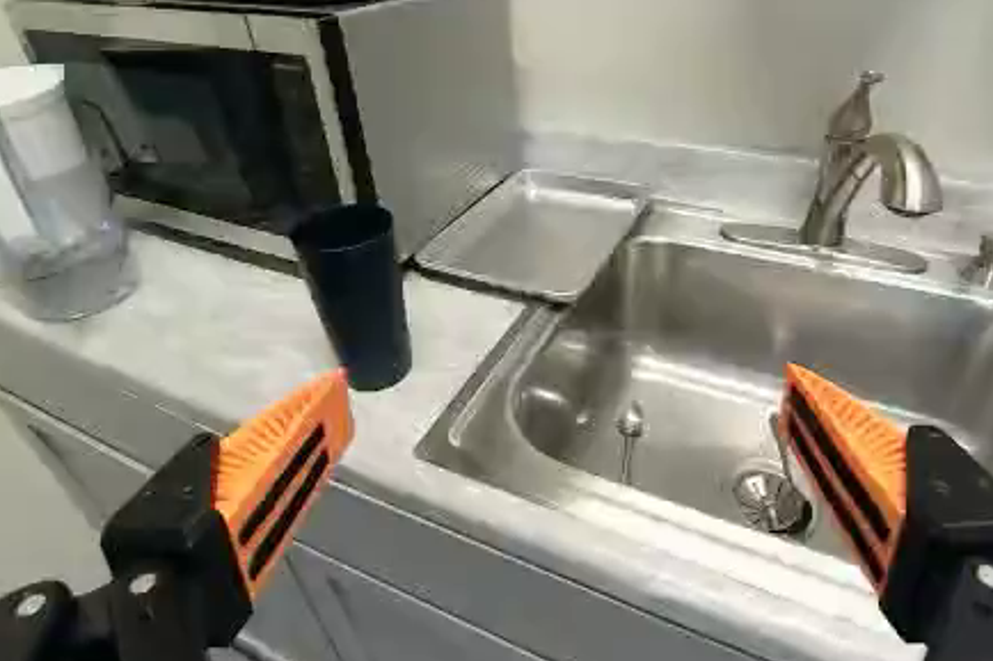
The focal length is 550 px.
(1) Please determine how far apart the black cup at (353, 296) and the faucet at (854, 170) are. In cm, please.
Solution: I get 55.3 cm.
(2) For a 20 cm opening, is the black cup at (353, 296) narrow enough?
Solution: Yes
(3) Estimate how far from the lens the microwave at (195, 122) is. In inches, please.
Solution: Depth: 24.7 in.
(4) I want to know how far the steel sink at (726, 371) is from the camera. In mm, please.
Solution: Approximately 805 mm.
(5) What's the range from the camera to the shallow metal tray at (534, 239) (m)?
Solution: Maybe 0.780 m.
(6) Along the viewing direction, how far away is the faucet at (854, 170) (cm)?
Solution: It's roughly 62.2 cm from the lens.
